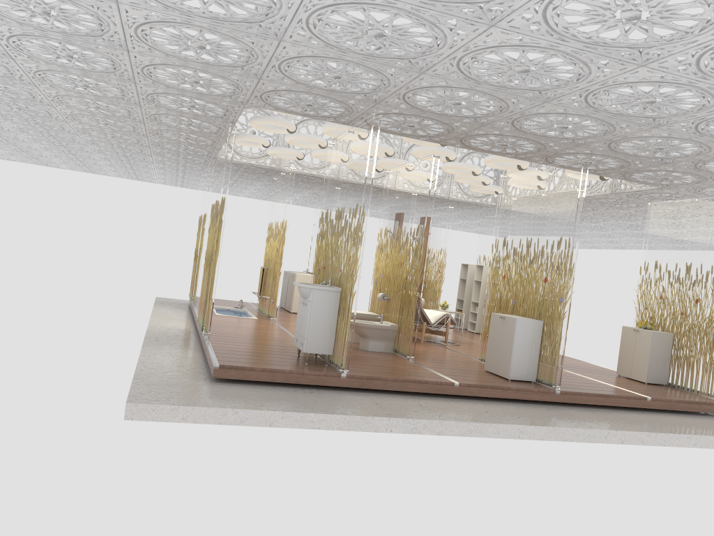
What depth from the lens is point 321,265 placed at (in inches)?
292

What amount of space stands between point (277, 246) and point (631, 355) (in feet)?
19.0

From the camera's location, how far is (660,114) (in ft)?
18.3

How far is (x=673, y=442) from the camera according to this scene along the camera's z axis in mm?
6158

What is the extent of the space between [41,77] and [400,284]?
16.6ft

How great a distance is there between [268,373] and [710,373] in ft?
18.8

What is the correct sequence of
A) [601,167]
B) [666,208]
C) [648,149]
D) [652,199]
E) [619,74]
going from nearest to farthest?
[619,74] → [648,149] → [601,167] → [666,208] → [652,199]

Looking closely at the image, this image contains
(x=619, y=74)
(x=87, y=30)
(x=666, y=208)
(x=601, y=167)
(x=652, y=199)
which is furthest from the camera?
(x=652, y=199)

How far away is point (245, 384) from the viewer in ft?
19.3

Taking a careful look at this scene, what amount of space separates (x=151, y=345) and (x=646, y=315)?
691 cm

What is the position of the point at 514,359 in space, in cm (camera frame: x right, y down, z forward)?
(182, 106, 714)

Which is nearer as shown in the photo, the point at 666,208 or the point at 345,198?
the point at 345,198

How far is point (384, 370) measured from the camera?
265 inches

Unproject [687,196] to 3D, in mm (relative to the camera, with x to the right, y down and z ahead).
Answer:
(5041, -1091, 9441)

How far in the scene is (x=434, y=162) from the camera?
790 cm

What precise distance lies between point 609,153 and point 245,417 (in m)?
5.21

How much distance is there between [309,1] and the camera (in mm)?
4170

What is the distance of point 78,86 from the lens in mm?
7403

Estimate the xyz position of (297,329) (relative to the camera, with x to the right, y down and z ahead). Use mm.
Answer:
(-659, 674, 6833)

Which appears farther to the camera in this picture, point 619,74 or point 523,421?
point 523,421

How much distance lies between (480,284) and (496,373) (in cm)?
633

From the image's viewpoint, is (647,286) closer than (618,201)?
Yes

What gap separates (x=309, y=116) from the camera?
7407 millimetres
